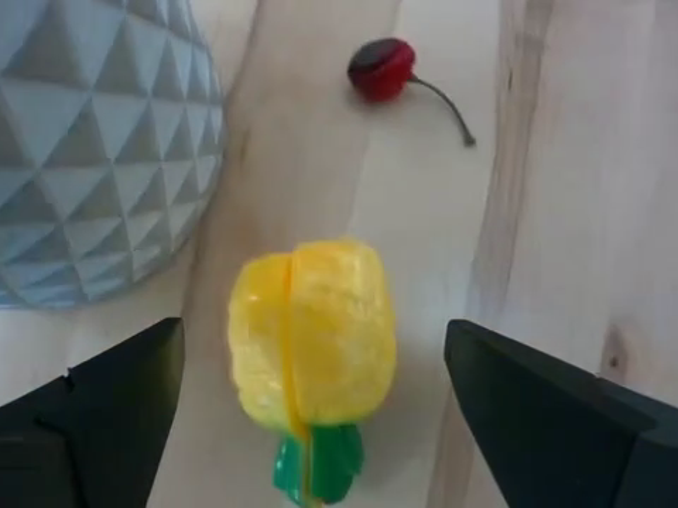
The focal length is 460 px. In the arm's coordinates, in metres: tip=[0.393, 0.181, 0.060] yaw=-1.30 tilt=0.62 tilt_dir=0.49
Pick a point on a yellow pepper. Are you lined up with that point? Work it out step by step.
Yellow pepper: pixel (311, 346)
Going straight down, the gripper lands at: (318, 339)
Error right in the picture ≈ -0.001 m
Error up in the picture ≈ -0.002 m
Picture right, in the arm's axes = (cos(yaw), sin(yaw)) = (cos(-1.30), sin(-1.30)) = (0.267, -0.964)
Picture up, in the arm's axes = (-sin(yaw), cos(yaw)) = (0.964, 0.267)
Move = error right × picture right + error up × picture up = -0.001 × (0.267, -0.964) + (-0.002) × (0.964, 0.267) = (-0.002, 0.000) m
Target = tip + move = (0.393, 0.181) + (-0.002, 0.000) = (0.391, 0.181) m
Length of the move = √((-0.002)² + 0.000²) = 0.002 m
Lined up (within 0.02 m)? 0.002 < 0.02, so yes
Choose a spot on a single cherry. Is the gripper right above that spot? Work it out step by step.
Single cherry: pixel (383, 69)
Going straight down, the gripper lands at: (318, 339)
Error right in the picture ≈ 0.023 m
Error up in the picture ≈ 0.092 m
Picture right, in the arm's axes = (cos(yaw), sin(yaw)) = (cos(-1.30), sin(-1.30)) = (0.267, -0.964)
Picture up, in the arm's axes = (-sin(yaw), cos(yaw)) = (0.964, 0.267)
Move = error right × picture right + error up × picture up = 0.023 × (0.267, -0.964) + 0.092 × (0.964, 0.267) = (0.095, 0.002) m
Target = tip + move = (0.393, 0.181) + (0.095, 0.002) = (0.488, 0.183) m
Length of the move = √(0.095² + 0.002²) = 0.095 m
Lined up (within 0.02 m)? 0.095 ≥ 0.02, so no
